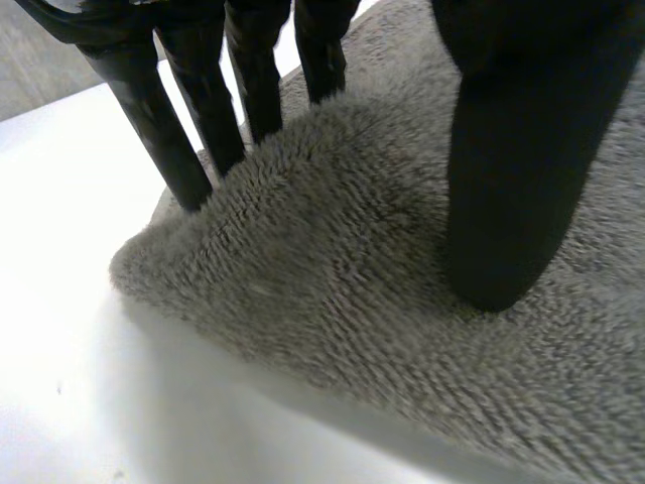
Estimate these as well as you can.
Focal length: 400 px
Report the depth value at the spot at (53,42). A rough figure will do.
Answer: About 53 centimetres.
Need depth of the spot at (74,79) from the camera. A rough figure will do.
Answer: About 56 centimetres.
Depth reading at the spot at (30,140)? A rough figure will do.
Answer: About 43 centimetres.
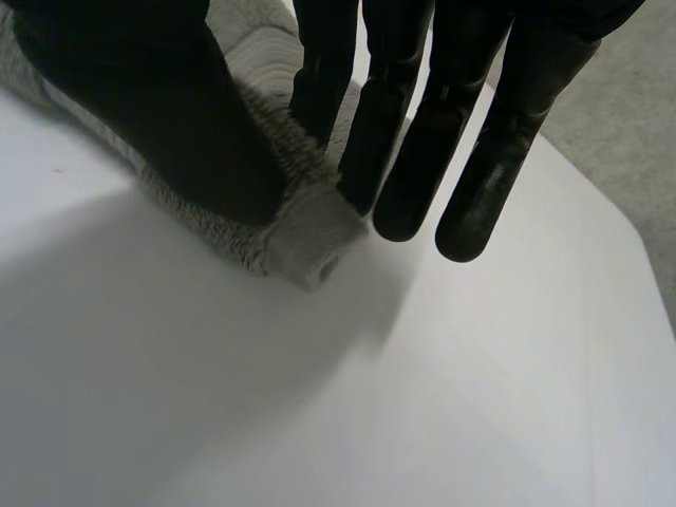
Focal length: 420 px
Report the depth value at the spot at (608,279). A rough figure will do.
Answer: About 37 centimetres.
Need depth of the spot at (639,213) from the camera. A rough figure will do.
Answer: About 59 centimetres.
Depth reading at the spot at (597,210)? A rough figure will do.
Answer: About 51 centimetres.
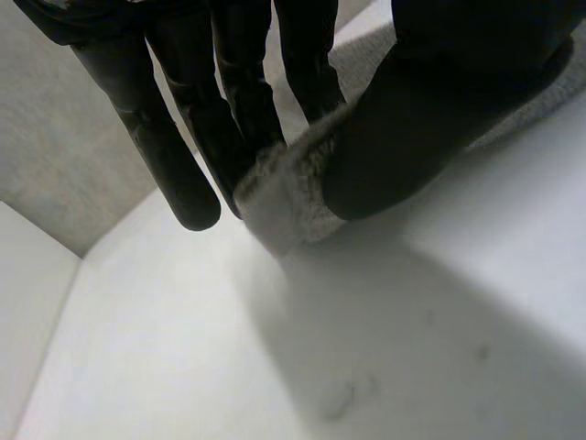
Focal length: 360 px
Report the depth value at the spot at (82,384). A rough figure will do.
Answer: About 30 centimetres.
Need depth of the spot at (66,247) from the camera. A rough figure will do.
Answer: About 62 centimetres.
Depth reading at the spot at (103,265)? A rough figure will do.
Answer: About 51 centimetres.
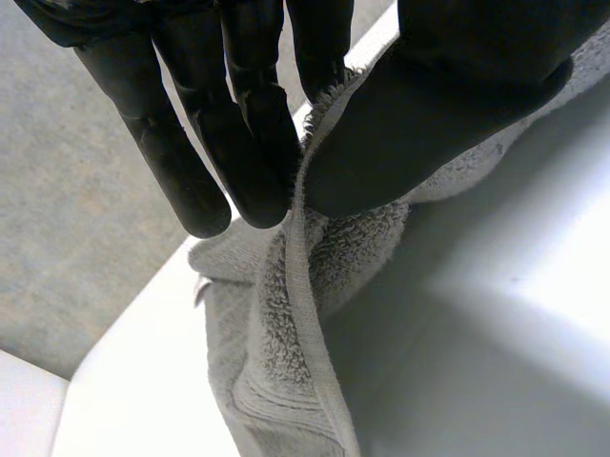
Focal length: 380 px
Report the depth value at the spot at (16,124). A rough figure will do.
Answer: About 54 centimetres.
Need depth of the spot at (33,63) from the camera. A rough figure will do.
Answer: About 53 centimetres.
Depth reading at the spot at (373,49)? A rough figure will do.
Answer: About 64 centimetres.
